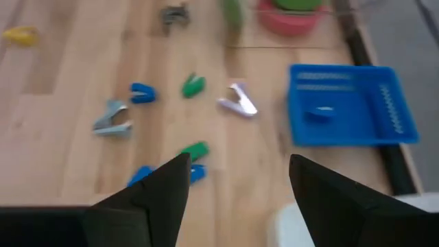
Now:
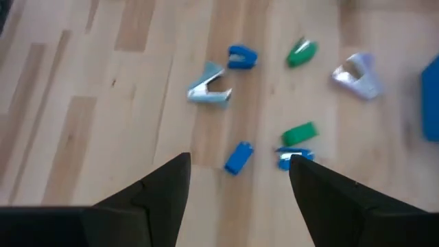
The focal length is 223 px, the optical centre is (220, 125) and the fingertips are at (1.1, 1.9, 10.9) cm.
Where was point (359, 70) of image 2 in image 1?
[239, 94]
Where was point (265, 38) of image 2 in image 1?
[165, 75]
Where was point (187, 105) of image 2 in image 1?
[94, 138]
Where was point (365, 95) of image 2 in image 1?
[247, 114]
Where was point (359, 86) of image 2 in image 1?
[241, 107]
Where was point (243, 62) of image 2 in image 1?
[145, 97]
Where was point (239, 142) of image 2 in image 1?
[140, 167]
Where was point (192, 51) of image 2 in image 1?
[99, 91]
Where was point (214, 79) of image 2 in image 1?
[117, 113]
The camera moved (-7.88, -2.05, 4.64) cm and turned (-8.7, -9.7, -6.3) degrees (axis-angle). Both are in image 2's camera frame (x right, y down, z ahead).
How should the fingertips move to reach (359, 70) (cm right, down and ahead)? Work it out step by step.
Same point in image 1: (239, 94)
Lens distortion: small
Corrected for the turn = (239, 94) rotated by (8.7, 9.7, 6.3) degrees = (285, 62)
Disparity in x = 285 - 359 = -74 px
Pixels from centre = 285 - 220 = 65 px
Depth = (focal length * move right - pixels from centre * move ahead) / disparity = (223 * (-7.88) - 65 * 4.64) / (-74) = (-1757.24 - 301.6) / (-74) = -2058.84 / (-74) = 27.8 cm
Right of the camera: about 17.6 cm
Down from the camera: about -6.9 cm
From the fingertips = (right, down, depth) - fingertips = (17.6, -6.9, 27.8) - (1.1, 1.9, 10.9) = (16.5, -8.8, 16.9) cm
Would the fingertips close on that exact spot? no
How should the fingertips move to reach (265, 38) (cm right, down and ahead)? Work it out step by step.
Same point in image 1: (165, 75)
Lens distortion: small
Corrected for the turn = (165, 75) rotated by (8.7, 9.7, 6.3) degrees = (210, 36)
Disparity in x = 210 - 265 = -55 px
Pixels from centre = 210 - 220 = -10 px
Depth = (focal length * move right - pixels from centre * move ahead) / disparity = (223 * (-7.88) - (-10) * 4.64) / (-55) = (-1757.24 - (-46.4)) / (-55) = -1710.84 / (-55) = 31.1 cm
Right of the camera = (x - centre x) * depth / focal length = (265 - 220) * 31.1 / 223 = 6.3 cm
Down from the camera = (y - centre y) * depth / focal length = (38 - 125) * 31.1 / 223 = -12.1 cm
From the fingertips = (right, down, depth) - fingertips = (6.3, -12.1, 31.1) - (1.1, 1.9, 10.9) = (5.2, -14.0, 20.2) cm
Would the fingertips close on that exact spot? no
